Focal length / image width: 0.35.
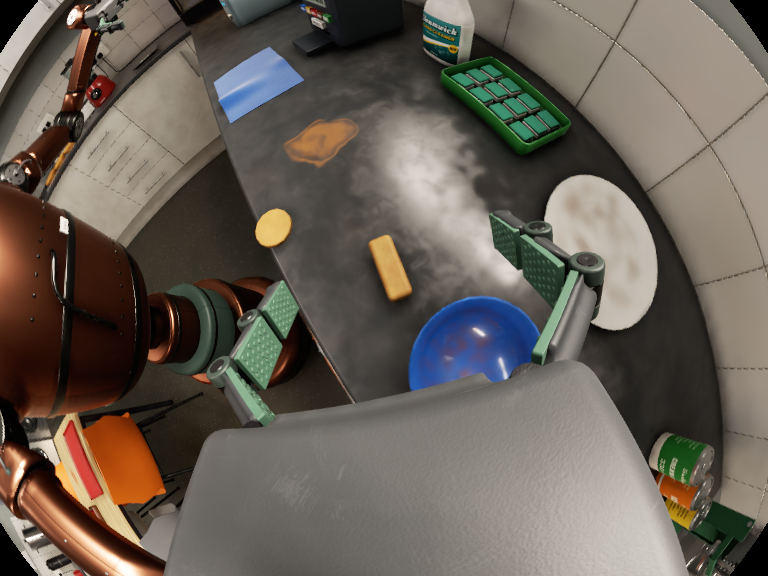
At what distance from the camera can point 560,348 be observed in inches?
2.59

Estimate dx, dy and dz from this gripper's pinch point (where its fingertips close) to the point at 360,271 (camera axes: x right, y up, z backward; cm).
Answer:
(-3.0, 0.4, -15.5)

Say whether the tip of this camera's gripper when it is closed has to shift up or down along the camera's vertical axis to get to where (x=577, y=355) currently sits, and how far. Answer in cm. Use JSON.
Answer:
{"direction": "down", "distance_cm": 3.7}

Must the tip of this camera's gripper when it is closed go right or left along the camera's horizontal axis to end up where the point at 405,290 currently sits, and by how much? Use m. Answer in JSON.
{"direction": "right", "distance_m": 0.021}

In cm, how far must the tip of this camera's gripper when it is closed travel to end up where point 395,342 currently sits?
15.9

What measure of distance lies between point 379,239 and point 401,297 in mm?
70

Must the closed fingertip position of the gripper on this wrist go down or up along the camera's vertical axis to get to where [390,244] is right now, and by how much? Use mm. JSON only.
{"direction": "up", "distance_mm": 33}

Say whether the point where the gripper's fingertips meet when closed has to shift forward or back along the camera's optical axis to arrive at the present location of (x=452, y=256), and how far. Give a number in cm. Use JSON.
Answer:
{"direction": "forward", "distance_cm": 14.8}

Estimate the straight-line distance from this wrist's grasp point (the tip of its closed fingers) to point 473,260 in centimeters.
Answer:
18.0

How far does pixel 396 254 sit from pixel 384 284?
1.43 inches

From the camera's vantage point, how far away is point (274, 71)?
41.5cm

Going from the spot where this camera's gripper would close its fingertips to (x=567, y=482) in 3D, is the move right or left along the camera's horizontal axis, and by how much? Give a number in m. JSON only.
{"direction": "right", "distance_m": 0.023}

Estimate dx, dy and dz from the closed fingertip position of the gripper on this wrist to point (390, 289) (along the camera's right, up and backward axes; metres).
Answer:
(0.005, -0.017, -0.124)

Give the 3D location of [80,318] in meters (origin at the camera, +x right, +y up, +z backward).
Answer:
(-0.472, -0.047, -0.227)

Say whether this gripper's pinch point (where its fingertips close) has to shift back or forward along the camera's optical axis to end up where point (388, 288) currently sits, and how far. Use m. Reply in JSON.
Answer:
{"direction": "forward", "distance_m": 0.125}

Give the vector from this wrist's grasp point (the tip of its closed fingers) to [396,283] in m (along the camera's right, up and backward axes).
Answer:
(0.012, -0.011, -0.124)

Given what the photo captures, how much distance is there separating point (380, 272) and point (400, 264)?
0.02m

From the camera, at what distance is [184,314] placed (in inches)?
23.98

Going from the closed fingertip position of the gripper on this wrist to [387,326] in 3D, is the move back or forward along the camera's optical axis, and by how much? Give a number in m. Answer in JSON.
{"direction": "forward", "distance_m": 0.141}

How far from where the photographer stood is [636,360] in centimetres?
26.7
